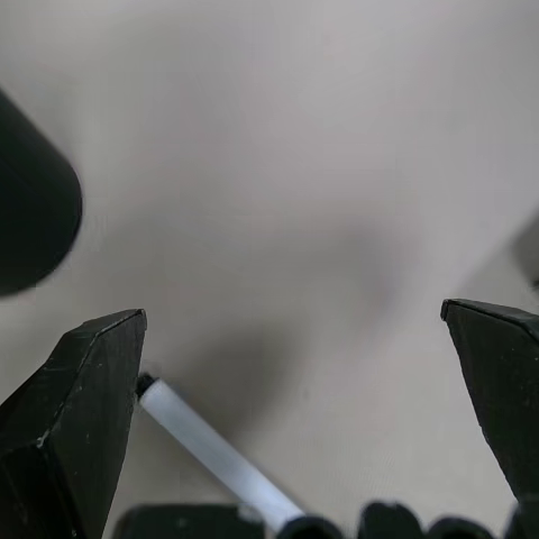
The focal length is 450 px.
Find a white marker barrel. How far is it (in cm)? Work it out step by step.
Position in the image: (212, 454)
Edges: (207, 468), (230, 444)
Size in the image = √((230 - 207)² + (468 - 444)²) = 33 px
Real size ≈ 1.0 cm
Distance = focal length · real size / size in the image = 450 · 1.0 / 33 = 13.6 cm
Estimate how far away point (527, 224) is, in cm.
14.4
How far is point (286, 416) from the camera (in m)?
0.138
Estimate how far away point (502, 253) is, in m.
0.143
